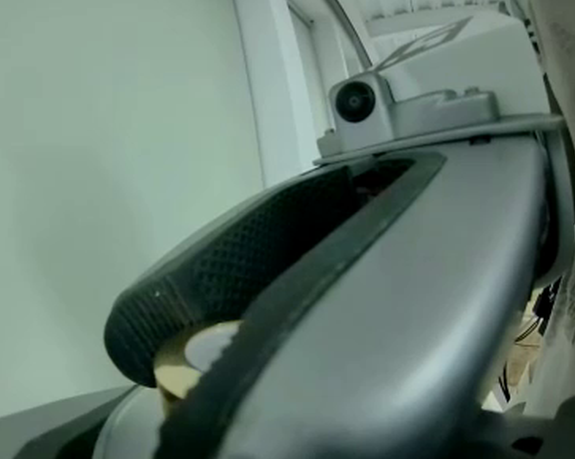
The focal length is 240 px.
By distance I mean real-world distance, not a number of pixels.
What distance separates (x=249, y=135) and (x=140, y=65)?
19.81 inches

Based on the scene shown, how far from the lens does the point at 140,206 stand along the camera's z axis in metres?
0.514

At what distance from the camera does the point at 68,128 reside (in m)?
0.365

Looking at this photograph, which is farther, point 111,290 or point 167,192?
point 167,192

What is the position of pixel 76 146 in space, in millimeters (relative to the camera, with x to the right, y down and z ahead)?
(-425, -197, 381)

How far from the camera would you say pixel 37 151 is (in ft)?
1.007

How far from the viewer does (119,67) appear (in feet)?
1.540

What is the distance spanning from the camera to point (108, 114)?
447 mm

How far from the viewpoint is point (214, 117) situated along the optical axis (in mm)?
781

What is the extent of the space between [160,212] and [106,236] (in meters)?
0.160

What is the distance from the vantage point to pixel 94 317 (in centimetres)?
38.0

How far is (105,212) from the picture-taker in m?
0.433

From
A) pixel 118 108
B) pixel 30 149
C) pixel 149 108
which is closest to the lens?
pixel 30 149

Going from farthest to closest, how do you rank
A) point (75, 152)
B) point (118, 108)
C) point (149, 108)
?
point (149, 108) → point (118, 108) → point (75, 152)

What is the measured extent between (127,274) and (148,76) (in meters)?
0.540

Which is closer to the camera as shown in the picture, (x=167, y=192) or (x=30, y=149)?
(x=30, y=149)

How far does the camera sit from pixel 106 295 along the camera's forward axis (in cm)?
41.5

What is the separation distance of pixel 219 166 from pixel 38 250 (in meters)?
0.591

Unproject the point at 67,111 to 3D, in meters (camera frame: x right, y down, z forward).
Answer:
(-0.440, -0.276, 0.360)

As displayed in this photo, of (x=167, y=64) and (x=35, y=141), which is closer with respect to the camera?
(x=35, y=141)

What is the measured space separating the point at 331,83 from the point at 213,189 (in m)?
1.641

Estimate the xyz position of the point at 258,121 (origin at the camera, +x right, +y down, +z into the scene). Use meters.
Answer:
(-0.111, -0.473, 1.016)

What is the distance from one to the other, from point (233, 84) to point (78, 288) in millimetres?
901
